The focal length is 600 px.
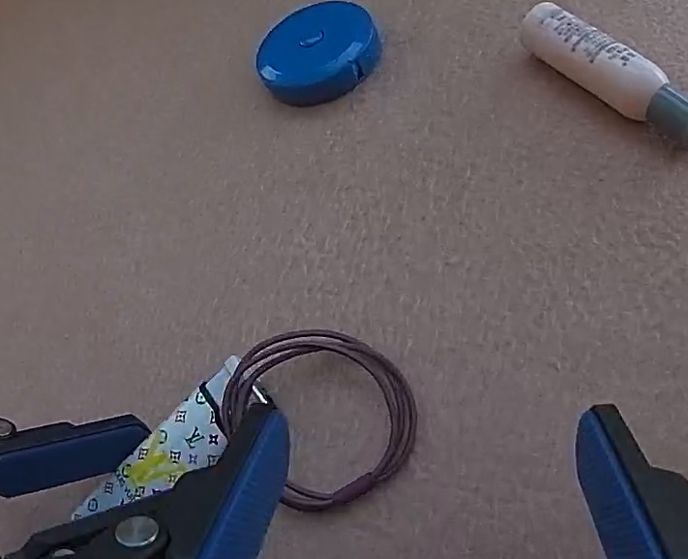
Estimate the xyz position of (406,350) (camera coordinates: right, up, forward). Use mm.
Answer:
(18, -20, 169)

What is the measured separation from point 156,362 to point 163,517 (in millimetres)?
119

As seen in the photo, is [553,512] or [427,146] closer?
[553,512]

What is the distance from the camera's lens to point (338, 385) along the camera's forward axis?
0.564ft

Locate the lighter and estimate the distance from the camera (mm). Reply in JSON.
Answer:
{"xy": [164, 446], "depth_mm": 171}

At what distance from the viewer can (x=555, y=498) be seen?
0.138 metres

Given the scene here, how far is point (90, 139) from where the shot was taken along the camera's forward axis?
0.269 metres

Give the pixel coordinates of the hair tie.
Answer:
(329, 421)

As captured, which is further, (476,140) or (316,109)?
(316,109)

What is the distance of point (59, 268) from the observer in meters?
0.237

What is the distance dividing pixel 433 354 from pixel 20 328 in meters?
0.178

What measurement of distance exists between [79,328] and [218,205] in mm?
73

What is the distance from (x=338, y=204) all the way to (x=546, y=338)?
0.270 ft

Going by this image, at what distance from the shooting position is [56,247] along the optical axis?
9.59 inches

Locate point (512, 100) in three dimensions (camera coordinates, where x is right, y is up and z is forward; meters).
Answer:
(0.057, 0.062, 0.194)

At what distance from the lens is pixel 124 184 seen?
244 mm

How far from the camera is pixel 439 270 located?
0.176 metres

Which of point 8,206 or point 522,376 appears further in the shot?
point 8,206

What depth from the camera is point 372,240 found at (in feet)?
0.619
